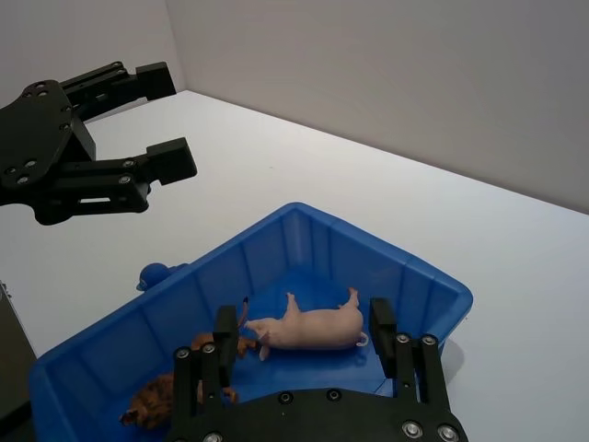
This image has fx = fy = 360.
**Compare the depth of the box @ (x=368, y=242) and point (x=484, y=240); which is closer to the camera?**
the box @ (x=368, y=242)

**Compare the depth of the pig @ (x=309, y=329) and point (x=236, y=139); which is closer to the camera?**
the pig @ (x=309, y=329)

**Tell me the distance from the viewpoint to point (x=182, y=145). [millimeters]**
about 170 millimeters

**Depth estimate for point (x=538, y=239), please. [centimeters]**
about 37.5 centimeters

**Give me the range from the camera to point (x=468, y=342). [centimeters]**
about 29.5 centimeters

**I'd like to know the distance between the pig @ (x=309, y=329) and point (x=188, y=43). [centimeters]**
about 72.8 centimeters

